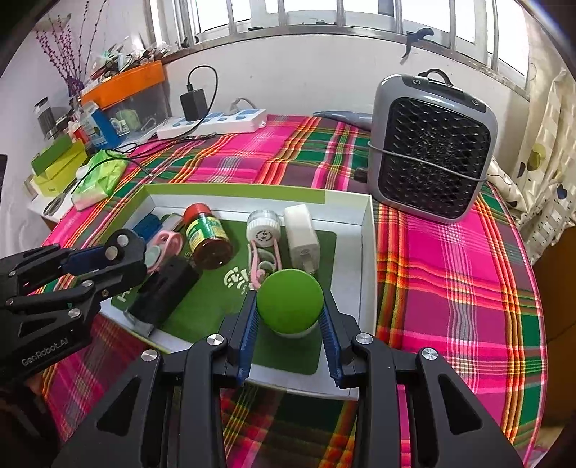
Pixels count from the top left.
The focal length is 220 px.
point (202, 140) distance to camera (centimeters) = 36.7
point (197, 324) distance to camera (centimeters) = 14.2
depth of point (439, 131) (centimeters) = 12.7
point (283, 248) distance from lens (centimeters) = 17.9
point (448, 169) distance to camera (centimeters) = 14.2
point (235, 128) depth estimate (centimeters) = 35.9
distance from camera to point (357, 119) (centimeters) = 33.9
